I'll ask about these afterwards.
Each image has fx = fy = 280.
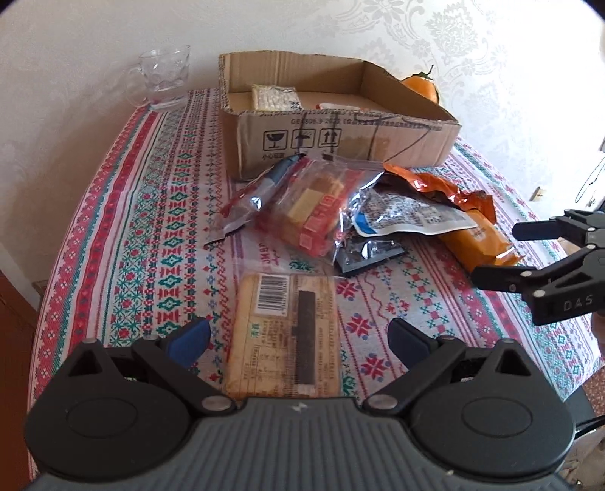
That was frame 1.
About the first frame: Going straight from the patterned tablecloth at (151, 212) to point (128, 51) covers thirty-five centimetres.
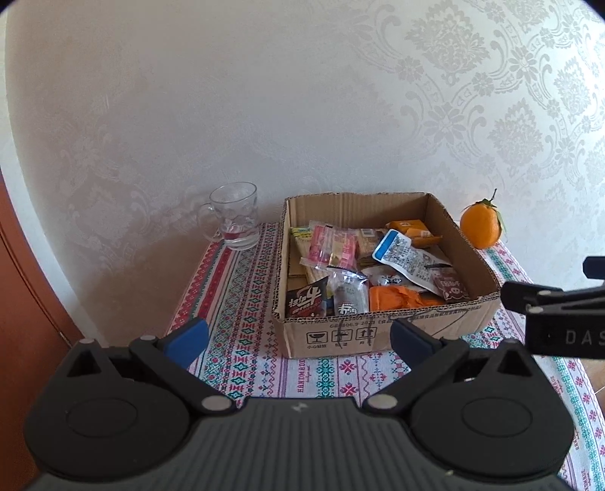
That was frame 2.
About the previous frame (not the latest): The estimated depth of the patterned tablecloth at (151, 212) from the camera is twenty-two centimetres.
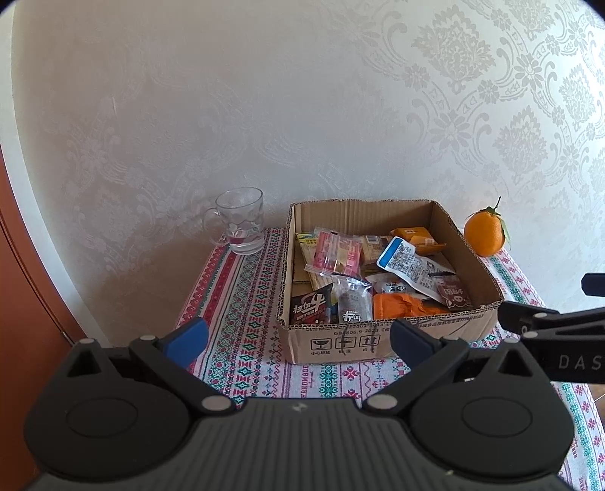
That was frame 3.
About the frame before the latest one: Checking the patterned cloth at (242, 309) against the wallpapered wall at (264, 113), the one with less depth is the patterned cloth.
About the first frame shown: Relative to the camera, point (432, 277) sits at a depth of twenty centimetres.
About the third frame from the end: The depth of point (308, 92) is forty-two centimetres.
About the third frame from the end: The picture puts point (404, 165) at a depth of twenty-eight centimetres.
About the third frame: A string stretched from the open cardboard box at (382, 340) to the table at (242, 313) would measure nineteen centimetres.
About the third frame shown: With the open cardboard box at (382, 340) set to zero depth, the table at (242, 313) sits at ten centimetres.
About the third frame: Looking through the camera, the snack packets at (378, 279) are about thirty-six centimetres away.
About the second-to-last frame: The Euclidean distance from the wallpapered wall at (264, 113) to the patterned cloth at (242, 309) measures thirty-one centimetres.
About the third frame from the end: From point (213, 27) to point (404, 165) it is thirty-seven centimetres.
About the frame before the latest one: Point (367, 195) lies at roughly forty-five centimetres from the camera.
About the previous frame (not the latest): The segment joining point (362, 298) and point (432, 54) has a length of forty centimetres.
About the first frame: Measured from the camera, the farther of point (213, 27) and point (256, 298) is point (213, 27).
